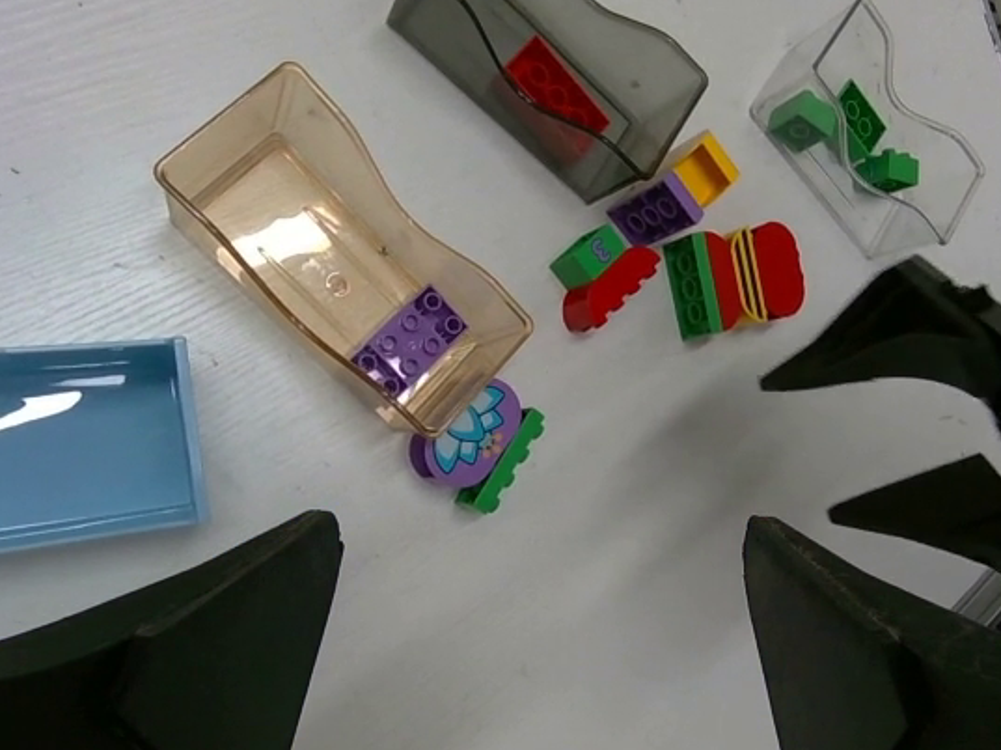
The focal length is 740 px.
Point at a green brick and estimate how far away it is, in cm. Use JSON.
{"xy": [804, 120], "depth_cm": 49.8}
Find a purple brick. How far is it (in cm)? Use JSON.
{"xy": [411, 344], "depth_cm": 38.0}
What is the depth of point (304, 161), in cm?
37.6
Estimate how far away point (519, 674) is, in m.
0.433
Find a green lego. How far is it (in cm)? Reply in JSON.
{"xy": [580, 265], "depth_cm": 41.9}
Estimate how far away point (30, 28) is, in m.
0.324
